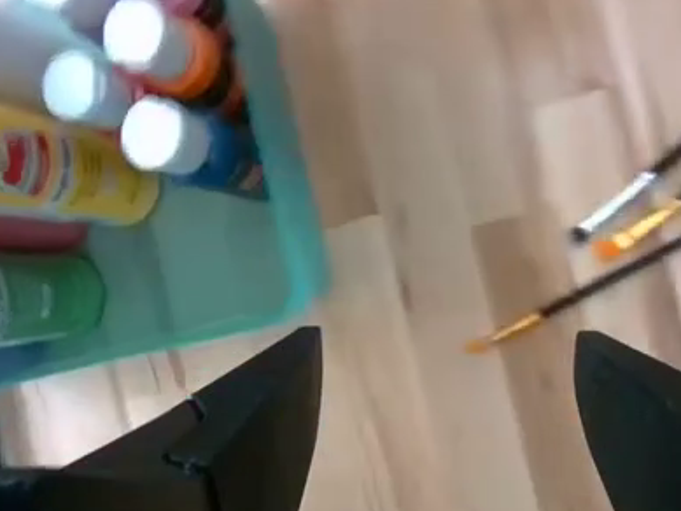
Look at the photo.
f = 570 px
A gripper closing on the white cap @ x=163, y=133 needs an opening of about 3.3 cm.
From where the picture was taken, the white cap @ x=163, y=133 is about 21.8 cm away.
